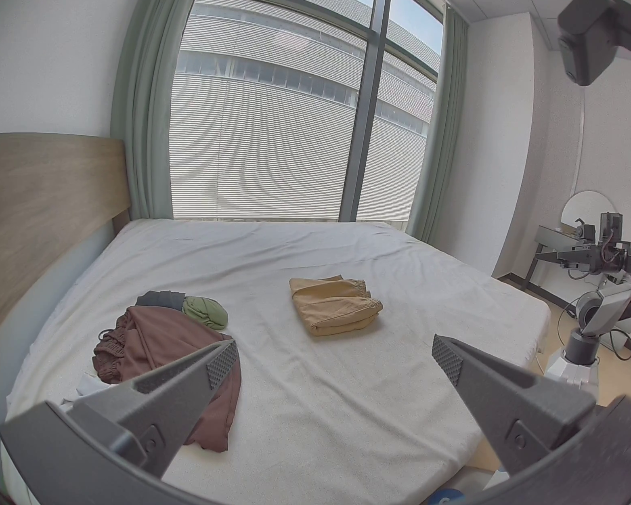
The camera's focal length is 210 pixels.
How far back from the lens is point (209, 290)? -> 62.8 cm
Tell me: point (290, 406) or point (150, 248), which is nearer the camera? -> point (290, 406)
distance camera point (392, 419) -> 33.2 cm
